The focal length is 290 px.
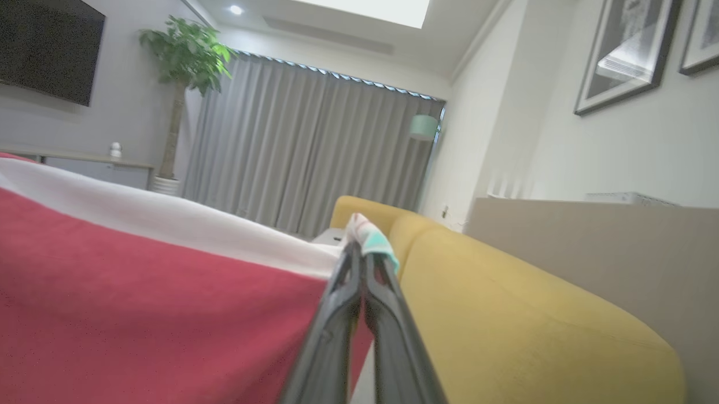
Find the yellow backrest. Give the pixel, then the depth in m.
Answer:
(509, 319), 0.466 m

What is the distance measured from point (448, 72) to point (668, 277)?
11.480ft

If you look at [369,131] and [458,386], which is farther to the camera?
[369,131]

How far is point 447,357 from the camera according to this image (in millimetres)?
603

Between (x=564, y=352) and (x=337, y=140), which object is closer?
(x=564, y=352)

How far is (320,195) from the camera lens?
3795 mm

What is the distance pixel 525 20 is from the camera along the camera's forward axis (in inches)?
66.59

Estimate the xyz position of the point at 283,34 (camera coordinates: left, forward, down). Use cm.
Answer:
(95.2, 374.1, -209.6)

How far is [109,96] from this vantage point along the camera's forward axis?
249.7 centimetres

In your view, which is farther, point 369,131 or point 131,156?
point 369,131

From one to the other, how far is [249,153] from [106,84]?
158.2 cm

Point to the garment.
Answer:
(135,296)

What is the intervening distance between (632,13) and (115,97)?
3558 millimetres

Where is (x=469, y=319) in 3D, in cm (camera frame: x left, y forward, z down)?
(-23.0, 57.4, 24.7)

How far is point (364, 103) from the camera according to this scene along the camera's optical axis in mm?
3765

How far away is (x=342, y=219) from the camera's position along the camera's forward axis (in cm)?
284.1

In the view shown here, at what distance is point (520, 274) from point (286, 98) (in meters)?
3.741

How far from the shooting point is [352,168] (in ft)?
12.392

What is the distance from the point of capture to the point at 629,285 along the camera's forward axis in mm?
575
